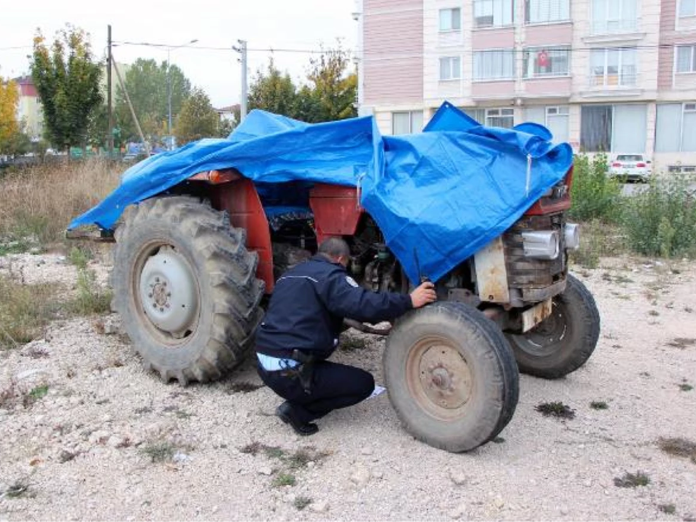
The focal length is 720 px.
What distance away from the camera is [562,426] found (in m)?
4.74

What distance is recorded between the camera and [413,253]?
4324mm

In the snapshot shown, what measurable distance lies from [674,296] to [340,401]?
5.48 meters

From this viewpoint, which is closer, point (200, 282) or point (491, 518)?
point (491, 518)

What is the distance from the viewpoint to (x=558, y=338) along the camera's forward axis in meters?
5.57

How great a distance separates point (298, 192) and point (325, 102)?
31901 millimetres

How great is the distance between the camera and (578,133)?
3610 centimetres

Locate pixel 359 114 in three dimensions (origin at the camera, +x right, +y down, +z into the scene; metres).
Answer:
(0.58, -7.58, 37.06)

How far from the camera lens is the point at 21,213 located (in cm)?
1325

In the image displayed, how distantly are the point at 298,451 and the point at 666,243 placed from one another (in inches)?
319

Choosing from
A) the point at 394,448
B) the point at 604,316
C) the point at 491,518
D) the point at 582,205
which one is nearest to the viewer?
the point at 491,518

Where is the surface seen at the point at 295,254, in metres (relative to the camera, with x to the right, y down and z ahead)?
(-0.42, -0.05, 5.77)

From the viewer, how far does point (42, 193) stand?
539 inches

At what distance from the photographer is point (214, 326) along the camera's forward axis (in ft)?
16.4

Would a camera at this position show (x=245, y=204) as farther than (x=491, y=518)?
Yes

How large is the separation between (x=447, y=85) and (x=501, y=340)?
1394 inches

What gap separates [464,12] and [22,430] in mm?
36074

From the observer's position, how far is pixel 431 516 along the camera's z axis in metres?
3.63

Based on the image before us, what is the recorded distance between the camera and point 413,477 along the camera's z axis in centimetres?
400

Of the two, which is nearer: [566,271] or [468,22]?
[566,271]

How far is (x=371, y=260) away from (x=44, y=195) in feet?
34.5

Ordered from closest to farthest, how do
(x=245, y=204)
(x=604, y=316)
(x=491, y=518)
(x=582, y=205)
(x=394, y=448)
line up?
(x=491, y=518)
(x=394, y=448)
(x=245, y=204)
(x=604, y=316)
(x=582, y=205)

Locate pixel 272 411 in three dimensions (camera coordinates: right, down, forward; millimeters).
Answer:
(-522, 1034, 4937)
